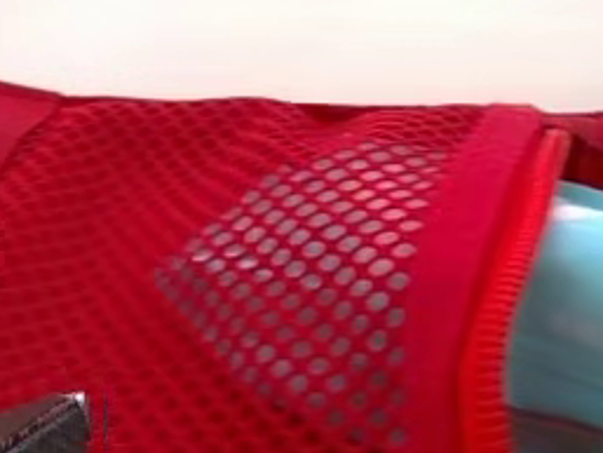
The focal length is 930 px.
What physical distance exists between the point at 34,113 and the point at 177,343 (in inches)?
3.59

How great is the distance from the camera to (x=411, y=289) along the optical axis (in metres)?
0.126

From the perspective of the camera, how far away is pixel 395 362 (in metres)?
0.122

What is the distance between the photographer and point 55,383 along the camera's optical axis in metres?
0.149

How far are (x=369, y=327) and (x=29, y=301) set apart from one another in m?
0.070

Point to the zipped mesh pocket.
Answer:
[242, 355]

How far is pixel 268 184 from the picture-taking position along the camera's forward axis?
0.509 ft

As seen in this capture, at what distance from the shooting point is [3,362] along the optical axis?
0.506 feet

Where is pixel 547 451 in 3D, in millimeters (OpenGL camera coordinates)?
(35, -32, -127)

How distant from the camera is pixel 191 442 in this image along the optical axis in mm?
133

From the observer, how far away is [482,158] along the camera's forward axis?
0.476 feet

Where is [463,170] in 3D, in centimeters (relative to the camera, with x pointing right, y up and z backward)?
(2.5, 0.8, -14.4)

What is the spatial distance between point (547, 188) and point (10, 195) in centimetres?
11.0

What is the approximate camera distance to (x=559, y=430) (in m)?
0.126

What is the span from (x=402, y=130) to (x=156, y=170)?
5.1 cm
